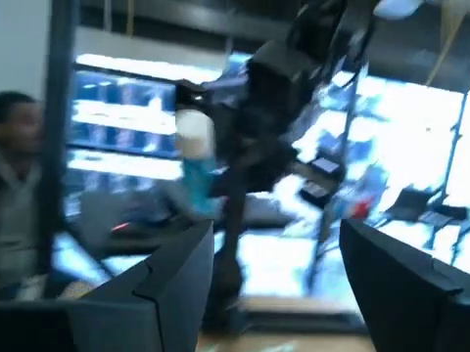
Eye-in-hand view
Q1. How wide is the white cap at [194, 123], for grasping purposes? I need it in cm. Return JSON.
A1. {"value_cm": 2.3}

